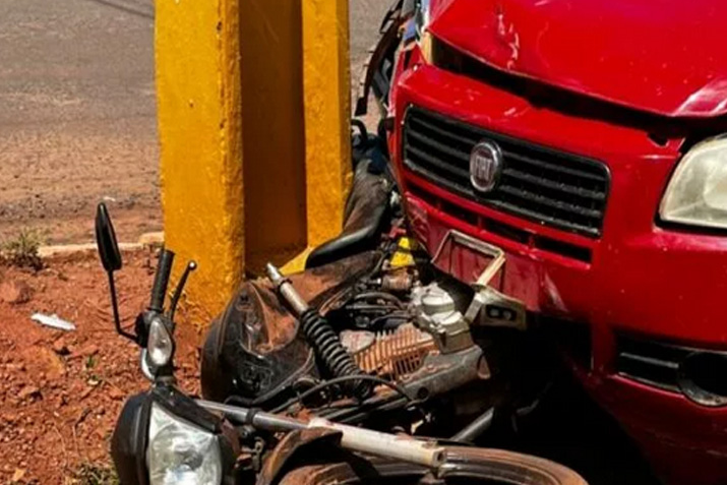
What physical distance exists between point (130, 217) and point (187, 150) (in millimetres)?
1953

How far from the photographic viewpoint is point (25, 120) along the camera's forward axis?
8386 mm

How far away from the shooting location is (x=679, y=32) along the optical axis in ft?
10.4

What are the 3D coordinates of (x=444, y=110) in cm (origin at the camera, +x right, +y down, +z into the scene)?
(21, -35, 358)

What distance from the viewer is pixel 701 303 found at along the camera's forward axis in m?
3.08

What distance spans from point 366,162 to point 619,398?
200 centimetres

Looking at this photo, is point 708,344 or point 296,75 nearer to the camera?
point 708,344

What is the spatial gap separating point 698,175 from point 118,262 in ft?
5.59

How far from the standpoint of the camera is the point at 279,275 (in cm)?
419

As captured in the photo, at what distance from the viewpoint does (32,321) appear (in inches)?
195

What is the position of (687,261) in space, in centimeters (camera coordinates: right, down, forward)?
(73, 4, 307)

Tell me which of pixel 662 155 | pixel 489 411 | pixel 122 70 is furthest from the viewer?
pixel 122 70

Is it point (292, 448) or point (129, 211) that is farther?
point (129, 211)

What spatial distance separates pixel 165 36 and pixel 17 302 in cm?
116

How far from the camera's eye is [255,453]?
359cm

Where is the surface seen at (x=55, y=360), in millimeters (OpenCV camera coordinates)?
(-1064, 408, 4736)

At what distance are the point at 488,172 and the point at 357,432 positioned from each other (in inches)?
28.7

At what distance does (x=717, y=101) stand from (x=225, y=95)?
2.04m

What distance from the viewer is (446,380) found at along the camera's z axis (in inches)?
145

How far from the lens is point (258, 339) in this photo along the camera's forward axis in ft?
13.5

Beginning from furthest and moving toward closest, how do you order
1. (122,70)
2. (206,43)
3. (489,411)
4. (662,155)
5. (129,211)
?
(122,70) → (129,211) → (206,43) → (489,411) → (662,155)

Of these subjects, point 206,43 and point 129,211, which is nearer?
point 206,43

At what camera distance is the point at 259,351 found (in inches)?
160
